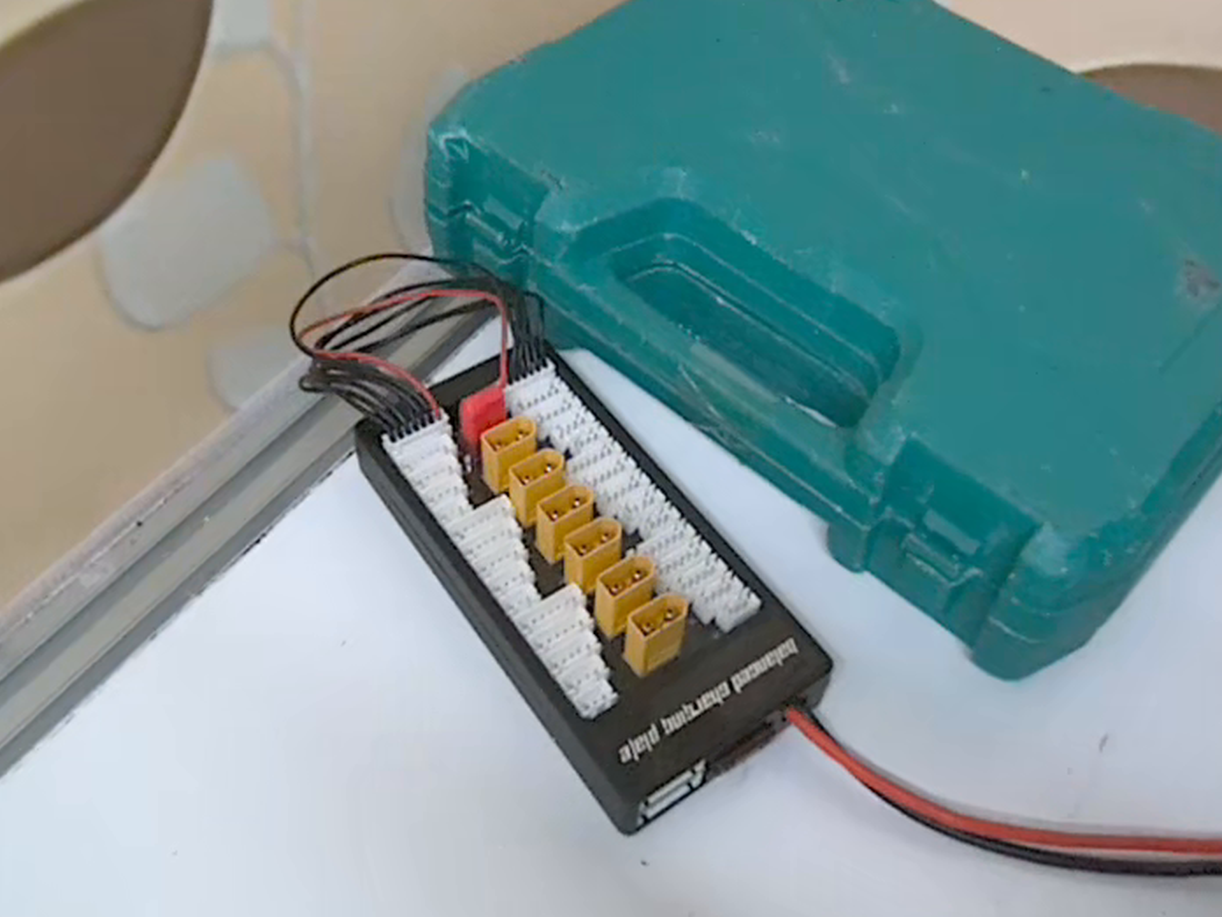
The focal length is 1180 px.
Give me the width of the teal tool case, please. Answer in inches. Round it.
9 in
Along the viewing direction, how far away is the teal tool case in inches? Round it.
13 in
